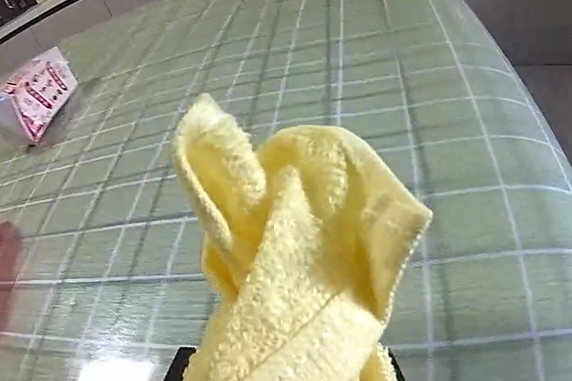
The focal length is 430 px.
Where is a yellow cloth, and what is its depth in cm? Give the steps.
Position in the image: (313, 229)
Opposite edges: (186, 371), (394, 375)
Span in the image = √((394 - 186)² + (375 - 371)²) = 208 px
Actual span ≈ 4.6 cm
Depth = focal length · actual span / span in the image = 430 · 4.6 / 208 = 9.5 cm
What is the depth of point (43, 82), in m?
0.330
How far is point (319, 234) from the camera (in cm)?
9.2
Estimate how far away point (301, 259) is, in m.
0.090
